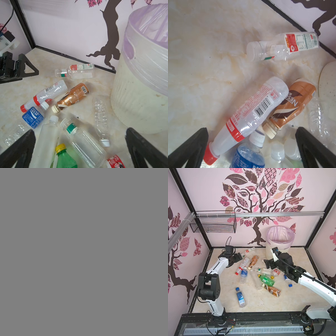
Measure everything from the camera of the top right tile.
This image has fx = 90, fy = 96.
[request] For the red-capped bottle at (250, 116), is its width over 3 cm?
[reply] Yep.
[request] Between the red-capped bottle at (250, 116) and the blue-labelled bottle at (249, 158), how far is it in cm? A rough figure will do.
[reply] 7
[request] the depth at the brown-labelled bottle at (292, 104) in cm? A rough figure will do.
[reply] 22
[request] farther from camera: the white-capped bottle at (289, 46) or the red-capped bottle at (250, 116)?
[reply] white-capped bottle
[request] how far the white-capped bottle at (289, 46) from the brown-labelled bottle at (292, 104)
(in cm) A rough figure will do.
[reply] 13
